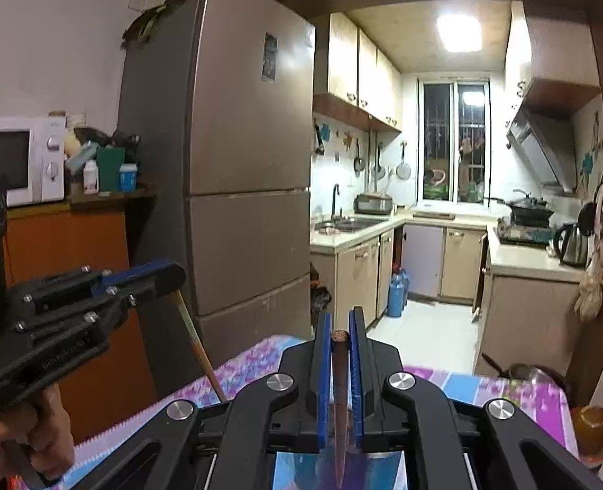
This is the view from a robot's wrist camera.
Need the closer of the point at (496, 141) and the point at (569, 338) to the camera.
the point at (569, 338)
Need the closer of the point at (396, 41) and the point at (301, 84) to the camera.
the point at (301, 84)
Need the closer of the point at (571, 243) and the point at (239, 11) to the camera.
the point at (239, 11)
What's the distance from my viewpoint to the point at (563, 205) in m?
around 1.657 meters
